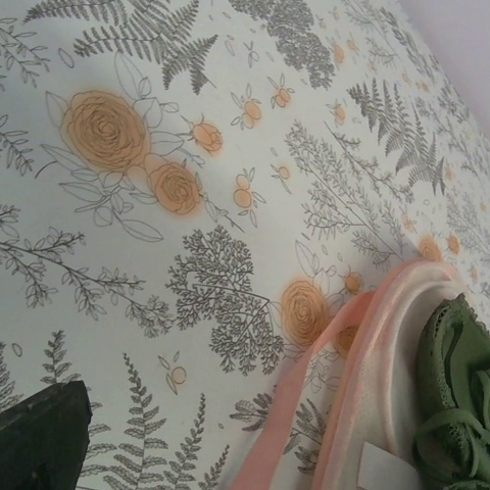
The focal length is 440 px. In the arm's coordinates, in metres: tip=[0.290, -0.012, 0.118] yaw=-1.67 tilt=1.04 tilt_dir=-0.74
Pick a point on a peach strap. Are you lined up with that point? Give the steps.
Peach strap: at (263, 463)
Spot straight below the gripper: (89, 399)
Gap right in the picture ≈ 0.082 m
Gap up in the picture ≈ -0.030 m
Picture right, in the arm's axes = (cos(yaw), sin(yaw)) = (cos(-1.67), sin(-1.67)) = (-0.099, -0.995)
Picture up, in the arm's axes = (-sin(yaw), cos(yaw)) = (0.995, -0.099)
Move = gap right * picture right + gap up * picture up = 0.082 * (-0.099, -0.995) + (-0.030) * (0.995, -0.099) = (-0.038, -0.079) m
Goal = tip + move = (0.290, -0.012) + (-0.038, -0.079) = (0.252, -0.091) m
Length of the move = sqrt((-0.038)^2 + (-0.079)^2) = 0.088 m
Lined up (within 0.02 m)? 0.088 >= 0.02, so no
